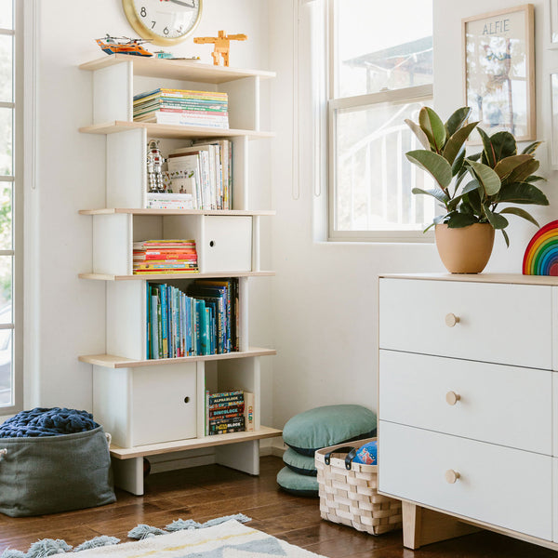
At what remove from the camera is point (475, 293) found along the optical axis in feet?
8.00

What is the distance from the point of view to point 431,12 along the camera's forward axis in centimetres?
329

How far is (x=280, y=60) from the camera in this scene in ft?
12.9

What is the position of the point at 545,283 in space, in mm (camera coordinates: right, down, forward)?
(699, 11, 2236)

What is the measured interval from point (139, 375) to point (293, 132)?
52.7 inches

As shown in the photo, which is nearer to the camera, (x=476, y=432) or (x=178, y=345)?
(x=476, y=432)

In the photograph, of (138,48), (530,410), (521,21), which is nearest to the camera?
(530,410)

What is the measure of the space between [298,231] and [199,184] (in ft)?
1.96

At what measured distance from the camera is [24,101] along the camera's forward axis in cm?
340

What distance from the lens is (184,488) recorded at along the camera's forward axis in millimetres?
3389

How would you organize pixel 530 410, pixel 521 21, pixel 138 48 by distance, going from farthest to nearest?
pixel 138 48 → pixel 521 21 → pixel 530 410

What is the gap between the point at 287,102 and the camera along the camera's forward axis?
390cm

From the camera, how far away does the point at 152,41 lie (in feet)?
11.8

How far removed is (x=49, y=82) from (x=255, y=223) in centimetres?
99

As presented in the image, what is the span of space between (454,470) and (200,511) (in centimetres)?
101

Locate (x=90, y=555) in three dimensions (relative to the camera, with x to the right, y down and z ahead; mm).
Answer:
(-565, 829, 2557)

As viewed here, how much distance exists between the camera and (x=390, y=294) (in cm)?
273

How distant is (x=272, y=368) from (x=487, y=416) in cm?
172

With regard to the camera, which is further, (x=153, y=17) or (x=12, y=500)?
(x=153, y=17)

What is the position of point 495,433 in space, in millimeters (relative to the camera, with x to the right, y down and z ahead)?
(604, 433, 2383)

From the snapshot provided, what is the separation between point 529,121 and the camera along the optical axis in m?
2.73

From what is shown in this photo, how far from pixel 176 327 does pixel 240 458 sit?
0.69 m

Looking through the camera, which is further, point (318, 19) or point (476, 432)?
point (318, 19)
